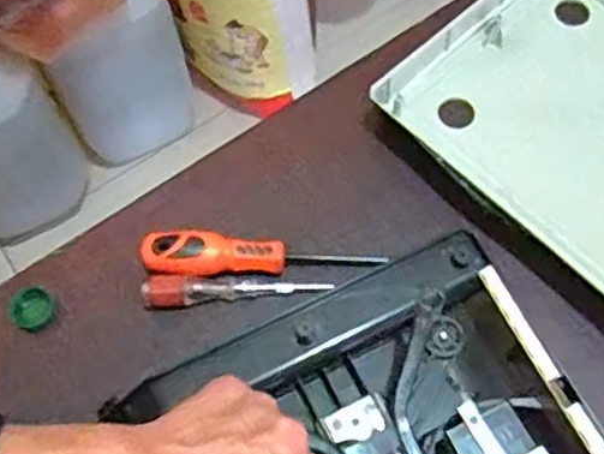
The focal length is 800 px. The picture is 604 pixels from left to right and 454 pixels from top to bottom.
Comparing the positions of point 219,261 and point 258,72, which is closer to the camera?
point 219,261

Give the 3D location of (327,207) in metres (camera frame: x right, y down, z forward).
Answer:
(0.021, -0.017, 0.654)

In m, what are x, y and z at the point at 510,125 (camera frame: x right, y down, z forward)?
(0.172, -0.084, 0.656)

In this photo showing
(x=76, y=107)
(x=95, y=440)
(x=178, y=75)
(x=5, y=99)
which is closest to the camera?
(x=95, y=440)

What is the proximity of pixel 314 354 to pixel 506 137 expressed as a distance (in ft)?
0.817

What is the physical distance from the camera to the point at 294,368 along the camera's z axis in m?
0.543

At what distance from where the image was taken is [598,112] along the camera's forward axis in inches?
26.11

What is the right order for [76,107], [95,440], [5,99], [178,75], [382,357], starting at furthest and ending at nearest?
[178,75] → [76,107] → [5,99] → [382,357] → [95,440]

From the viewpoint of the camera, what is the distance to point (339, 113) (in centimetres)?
65.6

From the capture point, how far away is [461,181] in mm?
641

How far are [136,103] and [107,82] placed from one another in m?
0.124

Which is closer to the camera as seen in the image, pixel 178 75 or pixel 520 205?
pixel 520 205

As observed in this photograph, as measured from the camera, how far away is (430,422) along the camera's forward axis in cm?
54.4

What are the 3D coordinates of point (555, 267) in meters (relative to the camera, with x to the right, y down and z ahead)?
(0.193, 0.030, 0.614)

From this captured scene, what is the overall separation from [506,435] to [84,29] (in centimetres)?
89.3

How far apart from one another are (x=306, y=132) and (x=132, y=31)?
0.689 meters

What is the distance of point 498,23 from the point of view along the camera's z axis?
68.3 cm

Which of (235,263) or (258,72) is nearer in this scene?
(235,263)

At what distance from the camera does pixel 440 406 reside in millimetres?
547

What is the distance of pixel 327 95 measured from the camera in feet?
2.177

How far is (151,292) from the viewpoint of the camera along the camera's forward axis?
1.931 ft

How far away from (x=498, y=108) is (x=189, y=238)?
278 mm

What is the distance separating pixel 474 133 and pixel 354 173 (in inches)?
4.07
